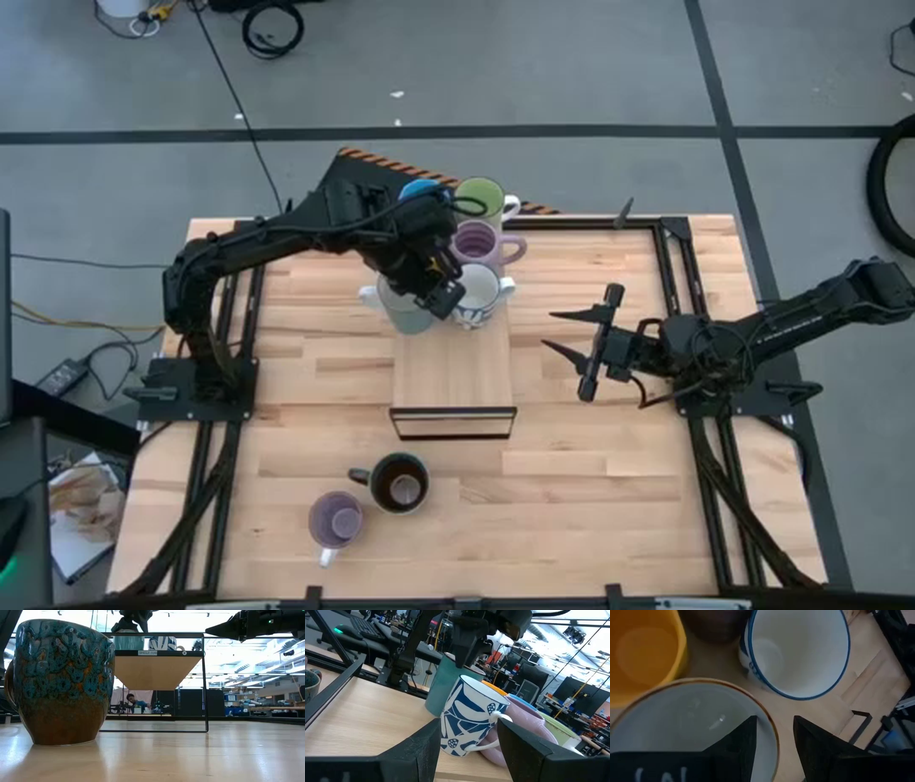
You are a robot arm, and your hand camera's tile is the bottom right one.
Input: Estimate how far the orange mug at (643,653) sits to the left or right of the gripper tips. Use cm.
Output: Around 14.0 centimetres to the left.
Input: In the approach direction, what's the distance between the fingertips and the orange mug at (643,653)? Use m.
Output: 0.073 metres.
